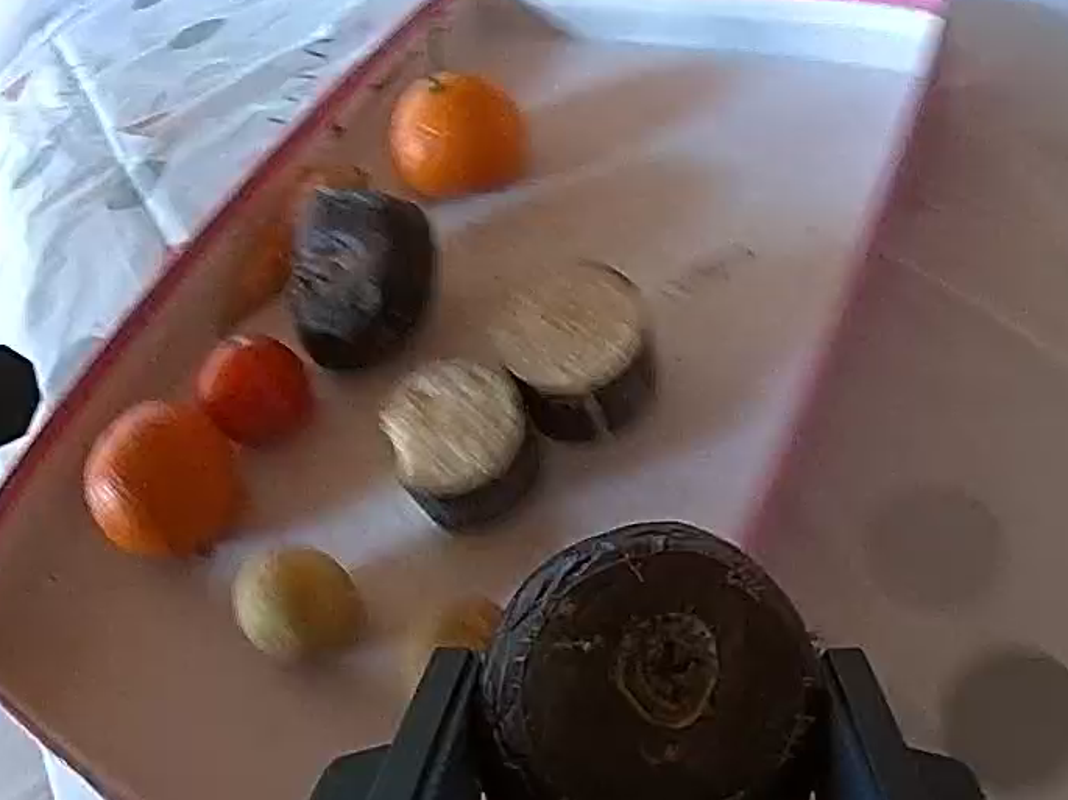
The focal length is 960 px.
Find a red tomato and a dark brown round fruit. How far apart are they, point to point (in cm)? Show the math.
Red tomato: at (254, 387), depth ≈ 23.1 cm
Dark brown round fruit: at (652, 676), depth ≈ 10.5 cm
Gap across the image ≈ 10.7 cm
Depth gap = 23.1 - 10.5 = 12.6 cm
Distance = √(gap across the image² + depth gap²) = √(10.7² + 12.6²) = 16.5 cm
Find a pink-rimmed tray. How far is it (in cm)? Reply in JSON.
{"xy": [722, 127], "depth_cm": 29.1}
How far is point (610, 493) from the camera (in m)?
0.218
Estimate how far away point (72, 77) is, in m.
0.443
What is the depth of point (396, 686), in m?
0.197
